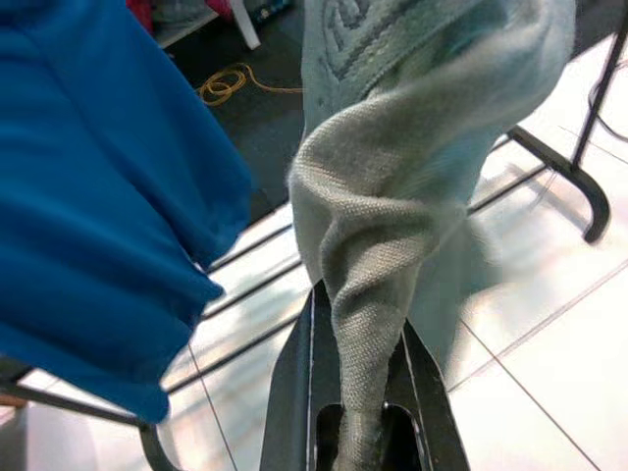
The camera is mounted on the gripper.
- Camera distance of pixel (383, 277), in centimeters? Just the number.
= 6.9
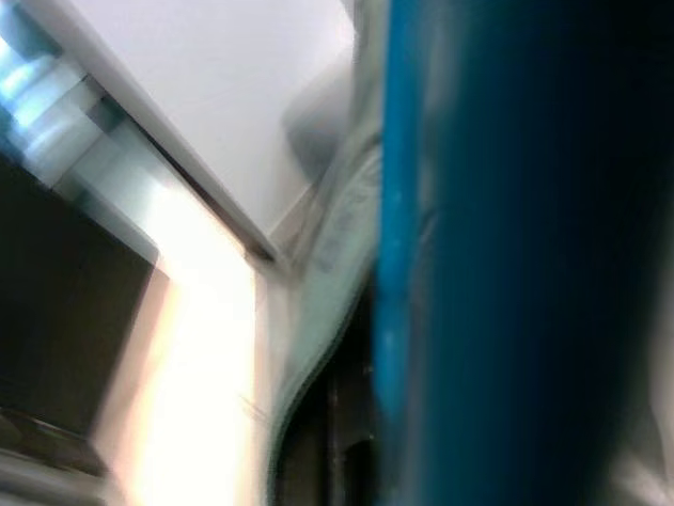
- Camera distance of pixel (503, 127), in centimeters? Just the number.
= 10.7
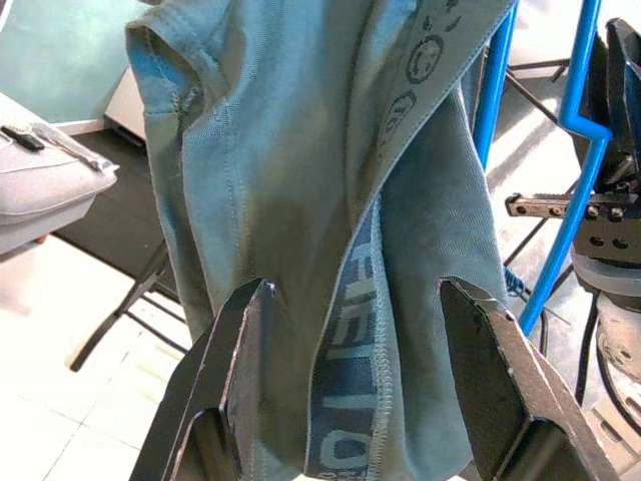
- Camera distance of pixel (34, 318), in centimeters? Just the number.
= 101.2
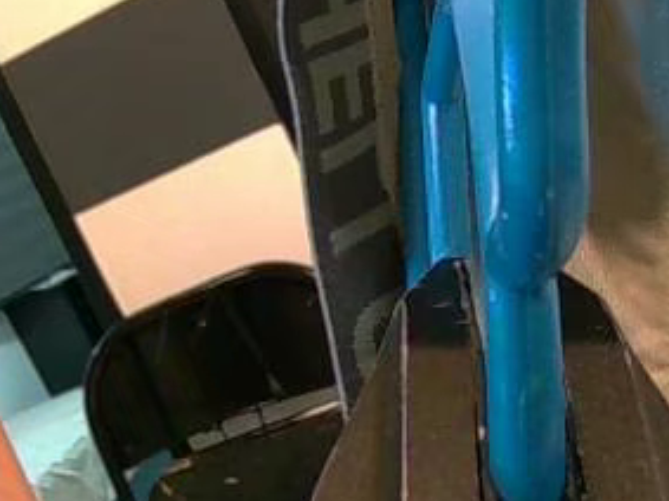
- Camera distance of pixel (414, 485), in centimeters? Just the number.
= 7.2
